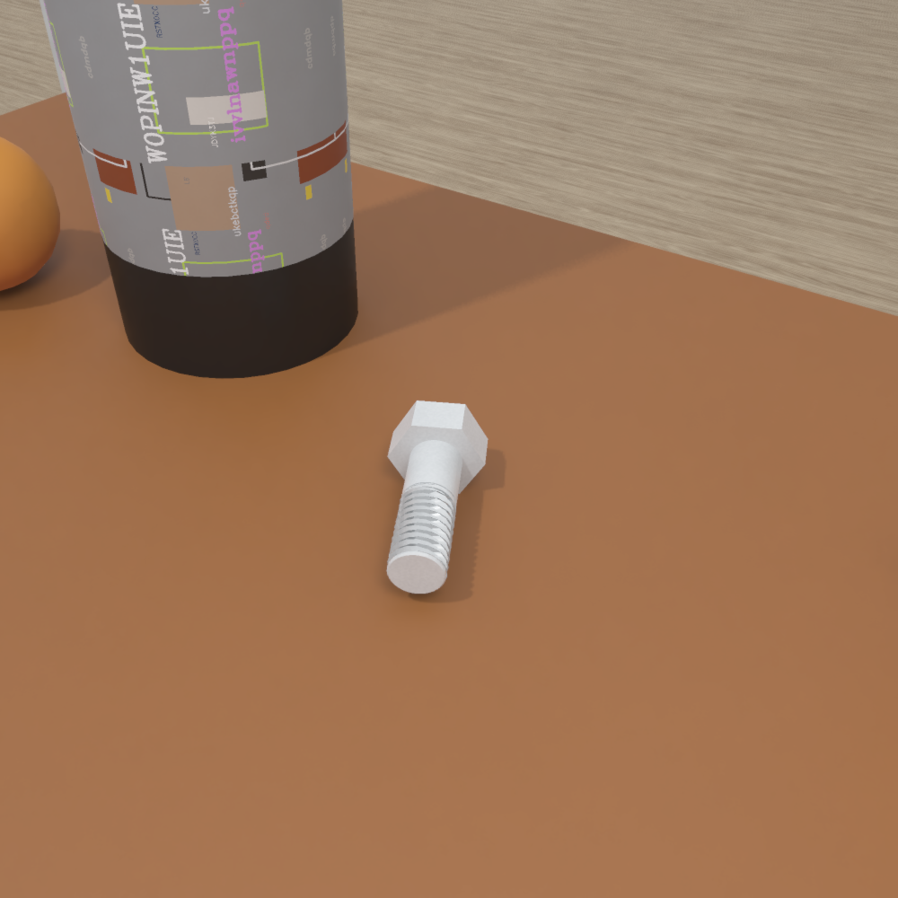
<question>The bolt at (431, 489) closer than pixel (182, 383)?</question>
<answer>Yes.</answer>
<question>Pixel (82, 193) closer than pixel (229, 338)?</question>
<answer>No.</answer>
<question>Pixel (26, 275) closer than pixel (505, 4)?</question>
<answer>Yes.</answer>
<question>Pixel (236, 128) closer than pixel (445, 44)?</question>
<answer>Yes.</answer>
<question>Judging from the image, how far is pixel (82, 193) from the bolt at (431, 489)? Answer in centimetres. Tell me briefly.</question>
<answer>As the crow flies, pixel (82, 193) to the bolt at (431, 489) is 27.9 cm.</answer>
